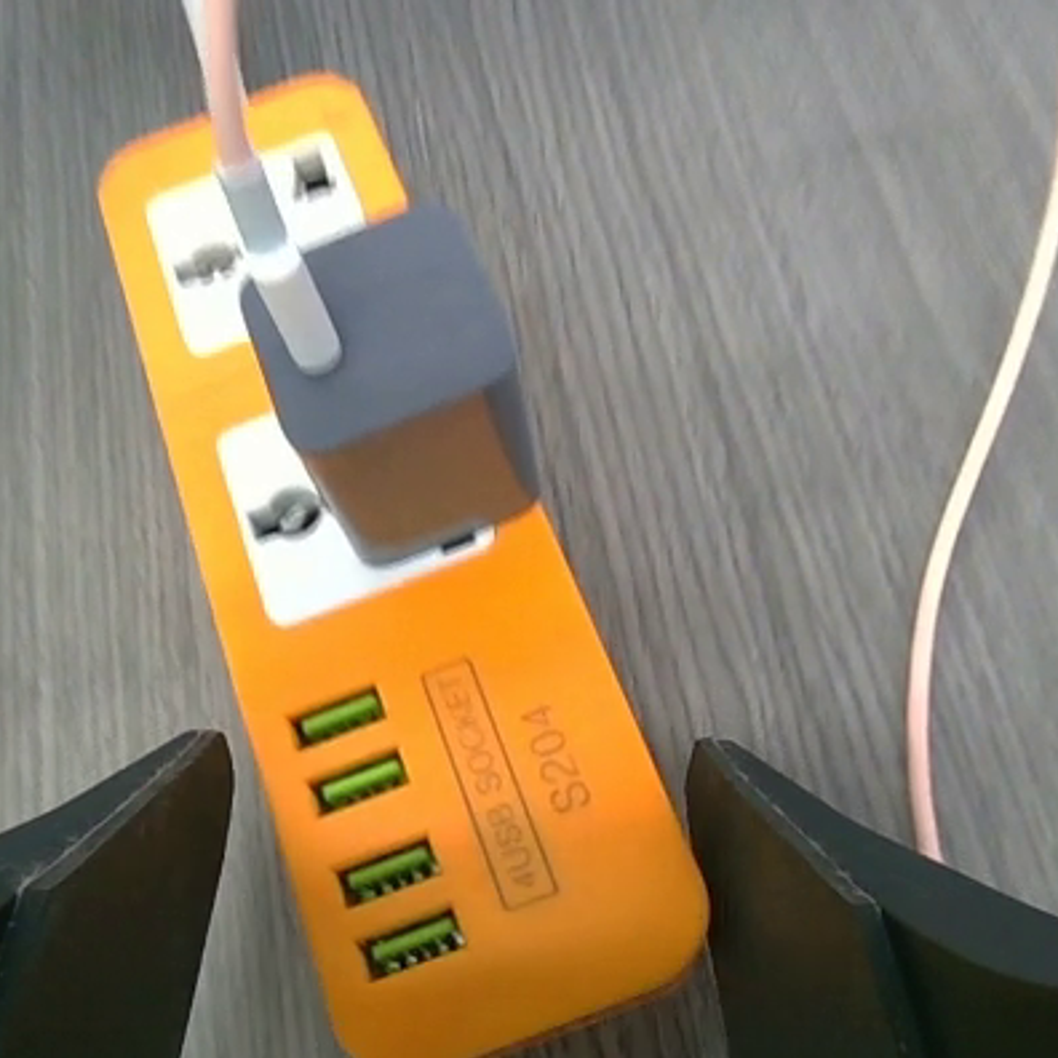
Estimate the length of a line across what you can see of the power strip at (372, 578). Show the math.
Physical size ≈ 4.7 cm
Endpoints: (219, 630), (546, 521)
Apparent size = sqrt((546 - 219)^2 + (630 - 521)^2) = 345 px
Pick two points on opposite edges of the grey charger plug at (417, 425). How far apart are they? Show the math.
Physical size ≈ 4.0 cm
Endpoints: (337, 238), (465, 535)
Apparent size = sqrt((465 - 337)^2 + (535 - 238)^2) = 323 px
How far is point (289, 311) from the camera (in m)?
0.109
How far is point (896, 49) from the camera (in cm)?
20.2
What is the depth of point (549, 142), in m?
0.206
